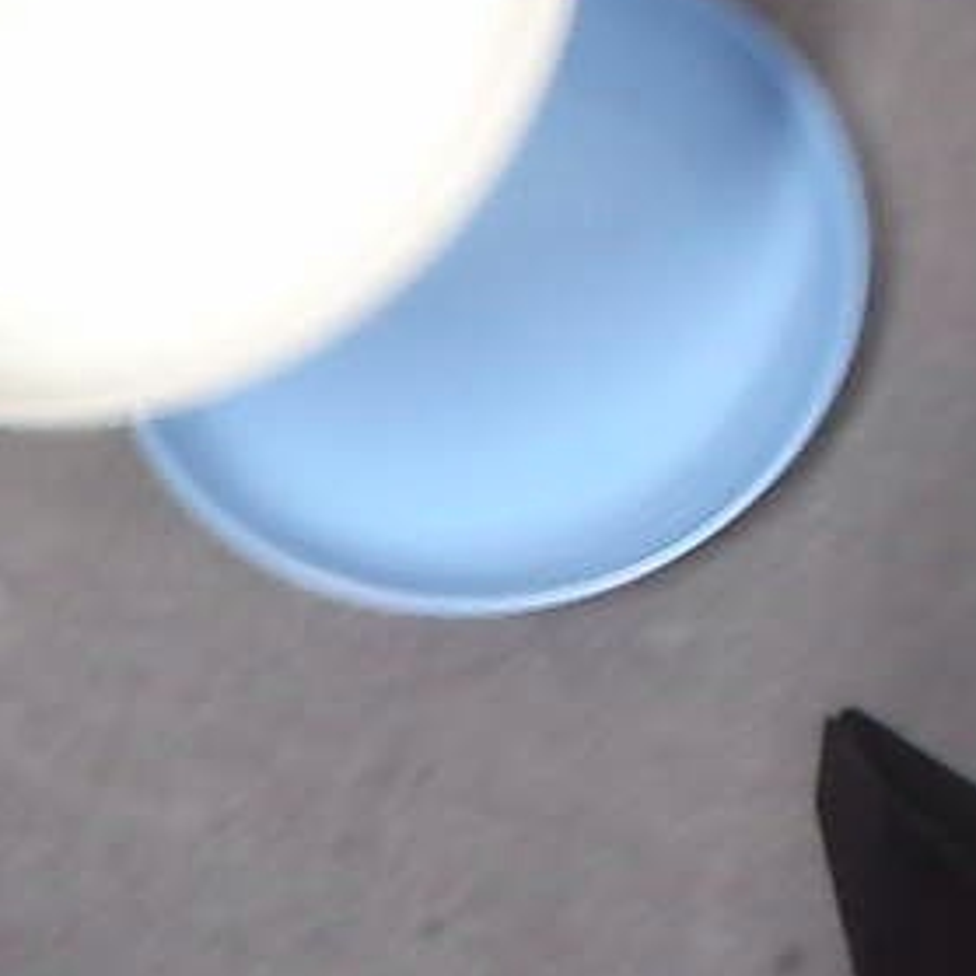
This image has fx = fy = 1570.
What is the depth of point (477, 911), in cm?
37.3
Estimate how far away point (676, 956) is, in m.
0.36
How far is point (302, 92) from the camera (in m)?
0.30
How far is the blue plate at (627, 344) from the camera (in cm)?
42.4
